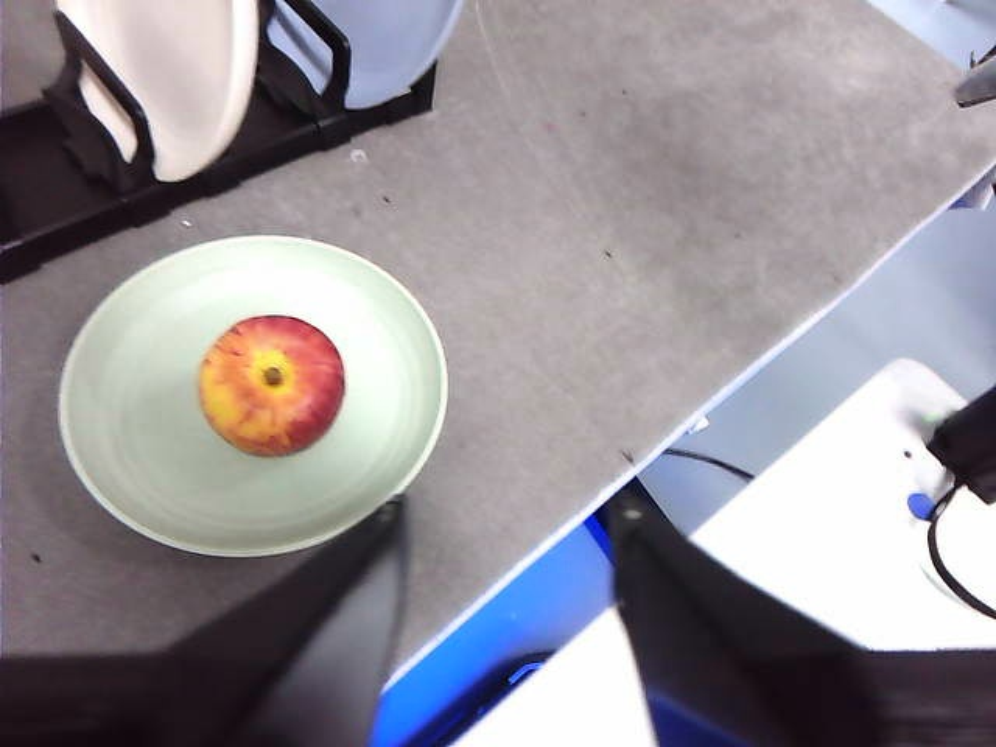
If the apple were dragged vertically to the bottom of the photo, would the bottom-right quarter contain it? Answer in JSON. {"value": "no"}
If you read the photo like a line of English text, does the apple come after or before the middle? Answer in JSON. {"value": "before"}
